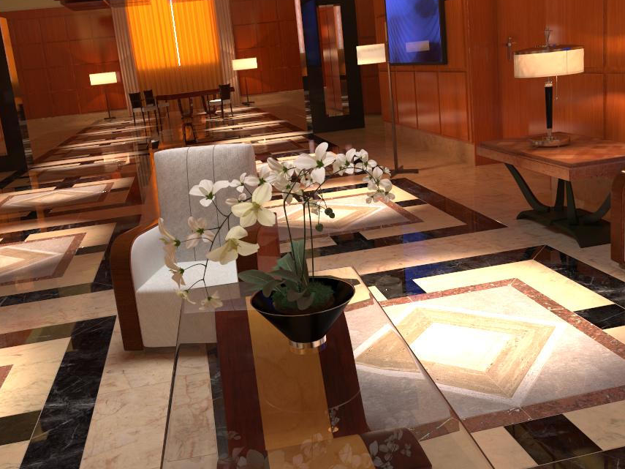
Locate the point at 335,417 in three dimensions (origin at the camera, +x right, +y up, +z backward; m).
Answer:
(0.06, -0.46, -1.66)

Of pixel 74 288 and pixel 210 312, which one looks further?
pixel 74 288

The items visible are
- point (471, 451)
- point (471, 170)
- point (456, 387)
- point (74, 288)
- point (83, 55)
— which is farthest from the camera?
point (83, 55)

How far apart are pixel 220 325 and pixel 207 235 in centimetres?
43

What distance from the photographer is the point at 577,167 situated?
3868 mm

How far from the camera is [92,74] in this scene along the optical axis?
2046cm

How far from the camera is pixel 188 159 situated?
136 inches

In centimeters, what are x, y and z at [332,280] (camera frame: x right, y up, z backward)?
(7, -15, -219)

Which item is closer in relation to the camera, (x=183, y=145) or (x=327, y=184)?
(x=327, y=184)

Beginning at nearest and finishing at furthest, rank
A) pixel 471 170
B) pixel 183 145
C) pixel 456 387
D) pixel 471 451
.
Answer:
pixel 471 451, pixel 456 387, pixel 471 170, pixel 183 145

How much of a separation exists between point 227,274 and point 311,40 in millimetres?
8824

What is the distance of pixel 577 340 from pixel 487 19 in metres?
4.81

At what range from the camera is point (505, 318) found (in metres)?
3.30

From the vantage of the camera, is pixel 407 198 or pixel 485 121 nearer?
pixel 407 198

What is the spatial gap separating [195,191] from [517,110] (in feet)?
18.1

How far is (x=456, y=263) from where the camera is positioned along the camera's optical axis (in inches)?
164

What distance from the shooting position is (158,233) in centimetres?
346

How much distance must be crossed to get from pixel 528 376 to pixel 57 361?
89.7 inches

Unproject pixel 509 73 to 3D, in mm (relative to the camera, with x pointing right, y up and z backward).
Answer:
(2094, 1712, -6819)

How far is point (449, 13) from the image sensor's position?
23.4 ft

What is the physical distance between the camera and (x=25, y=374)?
10.6 ft

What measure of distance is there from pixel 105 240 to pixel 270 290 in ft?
13.6

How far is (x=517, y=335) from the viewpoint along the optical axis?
10.2ft
